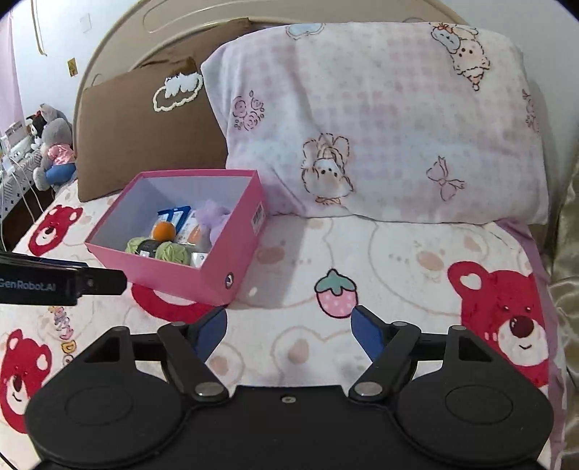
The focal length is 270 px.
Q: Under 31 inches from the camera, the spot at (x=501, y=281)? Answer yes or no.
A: yes
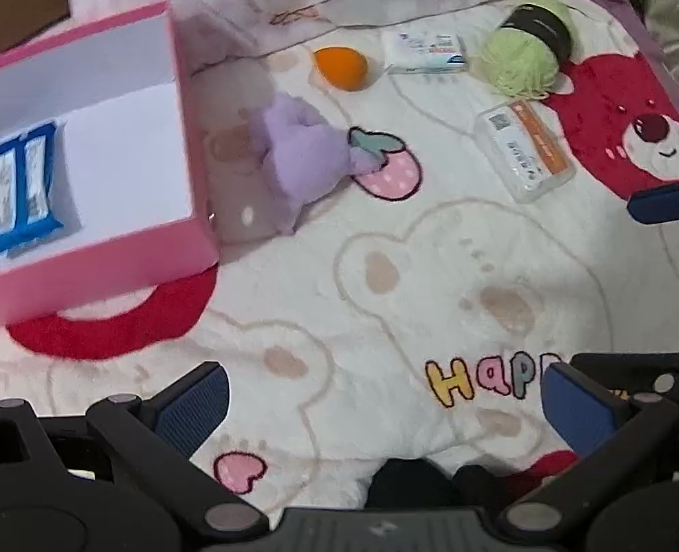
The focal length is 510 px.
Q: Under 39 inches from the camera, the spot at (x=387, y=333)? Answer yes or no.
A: yes
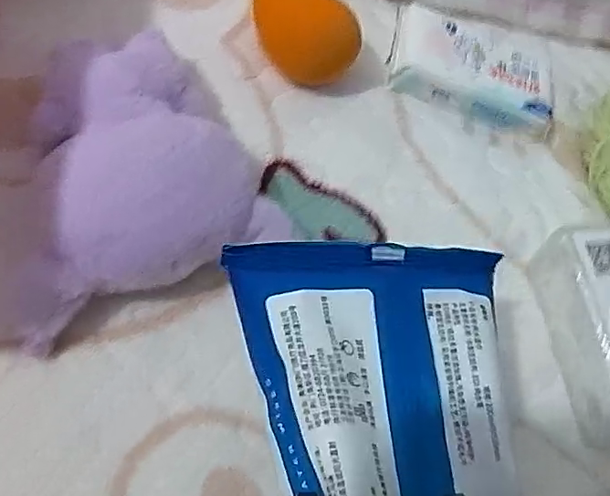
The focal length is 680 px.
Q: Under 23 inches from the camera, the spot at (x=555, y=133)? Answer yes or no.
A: yes
